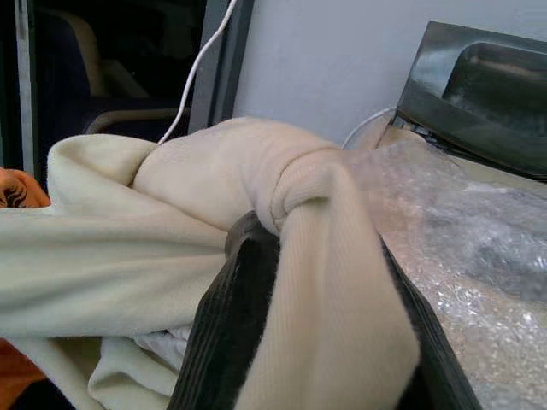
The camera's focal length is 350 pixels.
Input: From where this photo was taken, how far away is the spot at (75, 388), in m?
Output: 0.113 meters.
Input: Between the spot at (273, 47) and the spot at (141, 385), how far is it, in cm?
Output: 77.6 centimeters.
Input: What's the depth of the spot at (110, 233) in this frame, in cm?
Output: 10.2 centimeters.
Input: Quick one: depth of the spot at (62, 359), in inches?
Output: 4.4 inches.
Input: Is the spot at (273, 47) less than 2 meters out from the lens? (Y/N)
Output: Y.
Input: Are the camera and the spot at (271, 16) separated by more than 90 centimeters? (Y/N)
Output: N.
